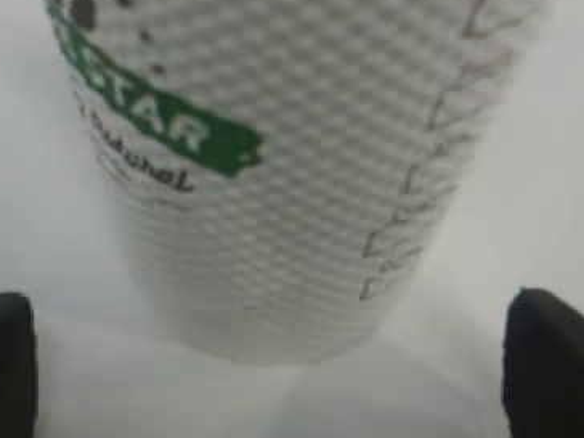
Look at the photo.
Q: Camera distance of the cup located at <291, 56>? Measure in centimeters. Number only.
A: 8.0
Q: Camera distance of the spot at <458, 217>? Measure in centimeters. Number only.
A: 16.4
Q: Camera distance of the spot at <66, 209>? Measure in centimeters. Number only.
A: 15.7
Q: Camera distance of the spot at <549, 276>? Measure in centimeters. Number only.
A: 15.6
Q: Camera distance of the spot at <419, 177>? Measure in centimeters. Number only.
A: 10.4
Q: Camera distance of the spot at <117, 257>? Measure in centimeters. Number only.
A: 14.9
